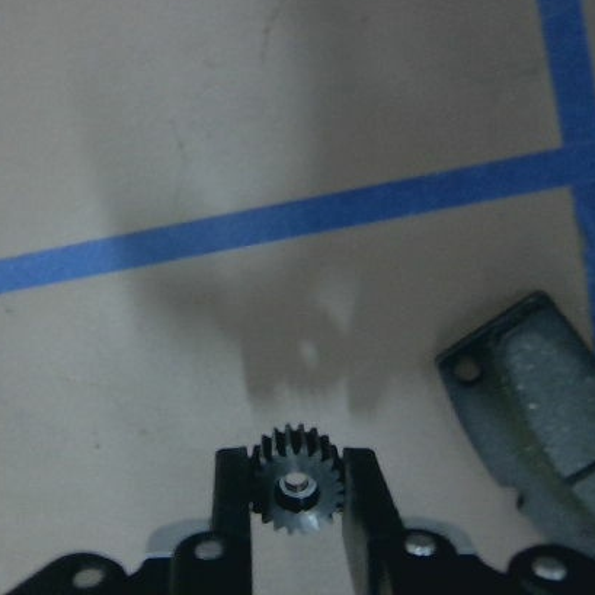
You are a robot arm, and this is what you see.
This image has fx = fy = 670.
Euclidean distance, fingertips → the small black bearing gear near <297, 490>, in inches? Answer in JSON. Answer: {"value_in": 0.6}
